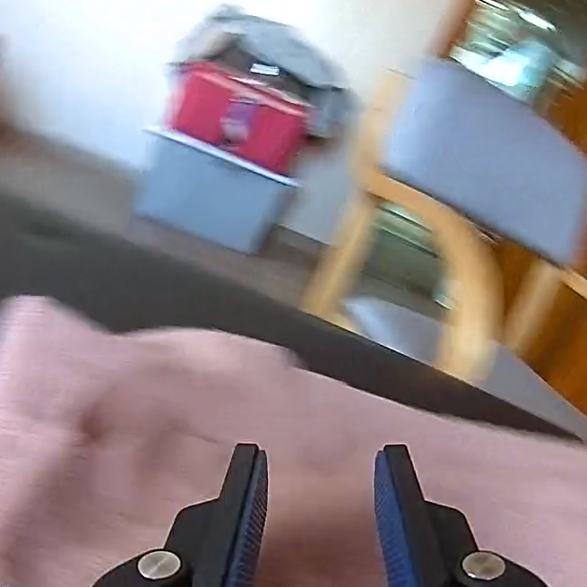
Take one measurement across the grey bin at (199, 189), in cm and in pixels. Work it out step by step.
Actual span ≈ 54.3 cm
Edges: (147, 170), (279, 216)
Apparent span = sqrt((279 - 147)^2 + (216 - 170)^2) = 140 px
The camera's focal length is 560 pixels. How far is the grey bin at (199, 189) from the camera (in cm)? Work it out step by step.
Distance = focal length * actual span / apparent span = 560 * 54.3 / 140 = 217.2 cm
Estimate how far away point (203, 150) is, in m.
1.927
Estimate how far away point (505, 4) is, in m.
2.307
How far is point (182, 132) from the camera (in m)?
1.920
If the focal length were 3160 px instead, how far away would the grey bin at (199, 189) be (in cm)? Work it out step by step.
Distance = focal length * actual span / apparent span = 3160 * 54.3 / 140 = 1225.6 cm
